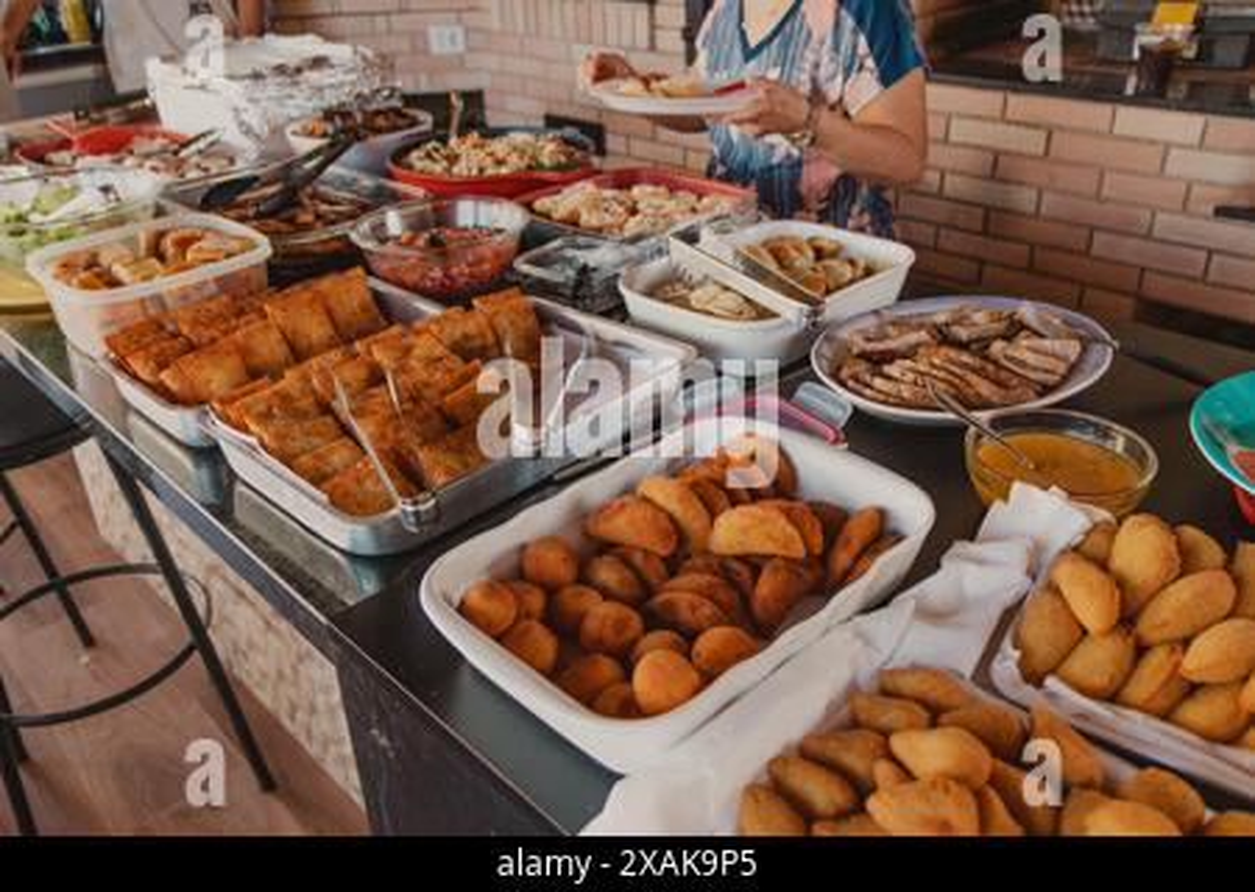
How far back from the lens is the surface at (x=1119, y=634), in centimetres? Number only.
96.4
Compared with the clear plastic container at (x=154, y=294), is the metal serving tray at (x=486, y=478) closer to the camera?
yes
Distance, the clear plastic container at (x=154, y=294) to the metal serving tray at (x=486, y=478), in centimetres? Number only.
48.7
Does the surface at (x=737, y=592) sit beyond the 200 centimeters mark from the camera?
no
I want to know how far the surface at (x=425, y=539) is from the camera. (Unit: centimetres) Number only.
115.4
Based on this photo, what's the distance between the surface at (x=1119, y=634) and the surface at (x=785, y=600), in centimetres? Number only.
22.1
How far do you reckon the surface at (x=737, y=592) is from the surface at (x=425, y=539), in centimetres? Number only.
26.1
